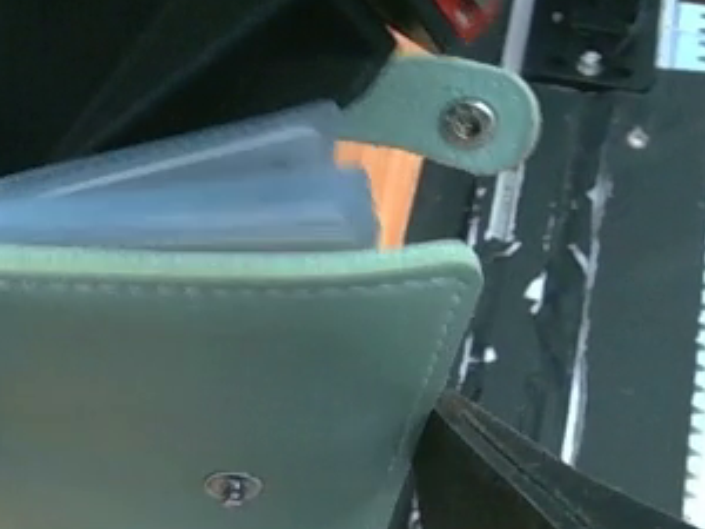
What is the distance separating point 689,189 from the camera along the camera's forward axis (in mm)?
564

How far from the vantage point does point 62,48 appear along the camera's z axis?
116 mm

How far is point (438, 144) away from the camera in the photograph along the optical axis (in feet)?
0.624

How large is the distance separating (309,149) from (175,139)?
18 millimetres

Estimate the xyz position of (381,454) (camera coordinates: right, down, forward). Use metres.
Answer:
(0.003, 0.024, 0.132)

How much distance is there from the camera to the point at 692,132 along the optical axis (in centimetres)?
58.0

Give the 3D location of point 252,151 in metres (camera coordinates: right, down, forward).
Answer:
(-0.013, -0.015, 0.131)

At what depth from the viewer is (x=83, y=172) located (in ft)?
0.411

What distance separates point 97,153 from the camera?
12.8 centimetres

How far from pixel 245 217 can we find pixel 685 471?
1.381 feet

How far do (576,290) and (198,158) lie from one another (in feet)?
1.402

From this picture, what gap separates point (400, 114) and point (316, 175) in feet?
0.203

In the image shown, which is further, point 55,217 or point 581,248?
point 581,248

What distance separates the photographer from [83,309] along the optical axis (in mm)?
105

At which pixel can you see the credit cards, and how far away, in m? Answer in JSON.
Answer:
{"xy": [182, 198], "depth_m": 0.123}

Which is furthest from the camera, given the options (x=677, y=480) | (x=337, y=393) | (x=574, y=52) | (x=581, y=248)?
(x=574, y=52)

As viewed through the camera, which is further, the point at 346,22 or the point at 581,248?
the point at 581,248

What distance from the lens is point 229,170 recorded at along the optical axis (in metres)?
0.129
